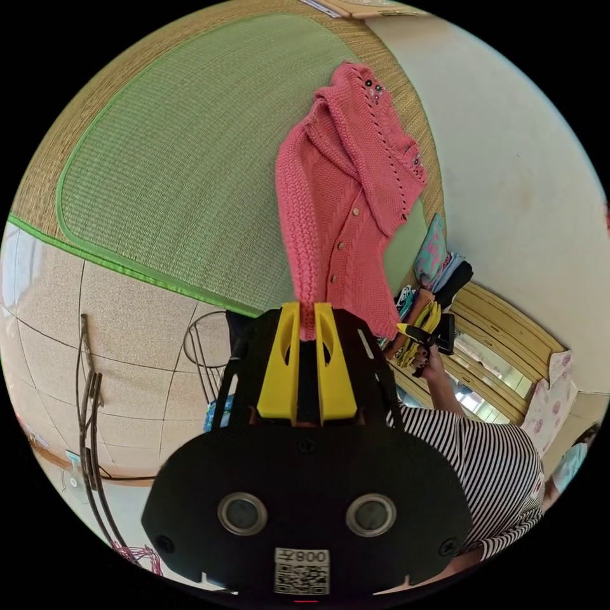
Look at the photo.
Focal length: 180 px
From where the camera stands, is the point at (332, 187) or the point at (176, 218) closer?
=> the point at (176, 218)
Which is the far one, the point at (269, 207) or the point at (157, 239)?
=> the point at (269, 207)
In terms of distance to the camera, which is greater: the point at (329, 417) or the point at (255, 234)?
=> the point at (255, 234)
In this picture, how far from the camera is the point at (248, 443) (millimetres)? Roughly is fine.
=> 47 millimeters
